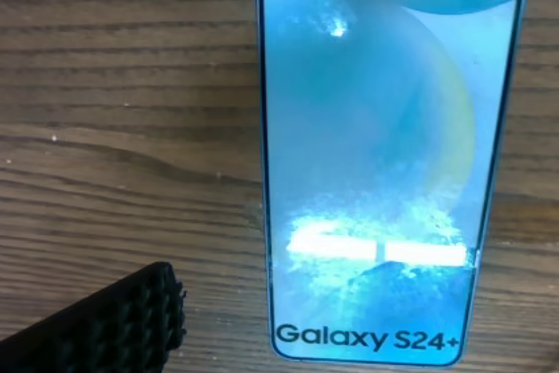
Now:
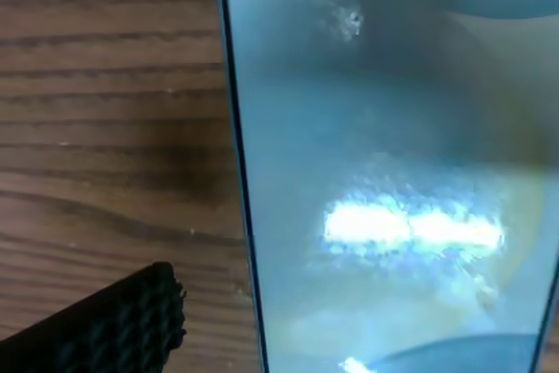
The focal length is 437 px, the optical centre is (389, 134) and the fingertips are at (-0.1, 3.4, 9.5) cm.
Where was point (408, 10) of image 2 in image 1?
[383, 8]
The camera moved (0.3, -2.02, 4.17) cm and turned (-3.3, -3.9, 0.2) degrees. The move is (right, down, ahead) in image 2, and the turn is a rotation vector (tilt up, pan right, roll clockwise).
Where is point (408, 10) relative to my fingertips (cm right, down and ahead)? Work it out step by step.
Match in image 1: (383, 8)
Lens distortion: small
Without the rotation = (383, 8) rotated by (3.3, 3.9, -0.2) degrees = (412, -20)
Disparity in y = -20 - 10 = -30 px
Pixels from centre = -20 - 134 = -154 px
Depth = (focal length × move down - pixels from centre × move ahead) / disparity = (437 × (-2.02) - (-154) × 4.17) / (-30) = (-882.74 - (-642.18)) / (-30) = -240.56 / (-30) = 8.0 cm
Right of the camera = (x - centre x) × depth / focal length = (408 - 389) × 8.0 / 437 = 0.3 cm
Down from the camera = (y - centre y) × depth / focal length = (10 - 134) × 8.0 / 437 = -2.3 cm
Offset = (right, down, depth) - fingertips = (0.3, -2.3, 8.0) - (-0.1, 3.4, 9.5) = (0.4, -5.7, -1.5) cm
Would closing now pinch that exact spot? no
